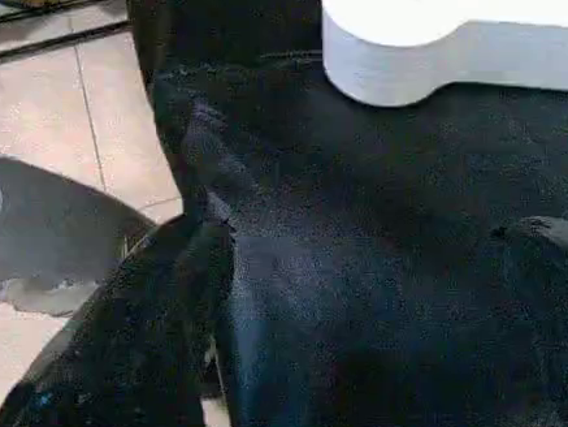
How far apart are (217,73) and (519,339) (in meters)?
0.169

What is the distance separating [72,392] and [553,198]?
0.194 metres

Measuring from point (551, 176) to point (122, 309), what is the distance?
7.49 inches

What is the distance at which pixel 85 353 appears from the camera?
7.0cm

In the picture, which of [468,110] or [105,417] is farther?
[468,110]

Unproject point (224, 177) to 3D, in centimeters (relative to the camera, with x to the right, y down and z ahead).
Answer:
(-2.3, -1.4, 20.9)

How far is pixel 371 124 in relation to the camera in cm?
22.4

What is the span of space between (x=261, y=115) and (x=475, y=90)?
100 millimetres

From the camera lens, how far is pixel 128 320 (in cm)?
7.5

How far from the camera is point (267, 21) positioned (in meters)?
0.259

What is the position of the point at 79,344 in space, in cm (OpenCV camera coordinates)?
(-2.7, 1.7, 7.2)

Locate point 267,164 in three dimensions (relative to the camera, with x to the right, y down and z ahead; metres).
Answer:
(-0.007, -0.020, 0.213)

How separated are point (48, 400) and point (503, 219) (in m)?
0.177

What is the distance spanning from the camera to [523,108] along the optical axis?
225 mm

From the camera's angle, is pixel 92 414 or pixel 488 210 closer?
pixel 92 414

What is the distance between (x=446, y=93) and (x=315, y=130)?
0.065 metres

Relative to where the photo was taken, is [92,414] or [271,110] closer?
[92,414]

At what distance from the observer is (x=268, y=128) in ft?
0.732

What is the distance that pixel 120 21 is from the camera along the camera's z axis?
4.167ft

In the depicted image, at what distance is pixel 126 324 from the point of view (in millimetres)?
75

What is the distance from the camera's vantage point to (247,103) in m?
0.230
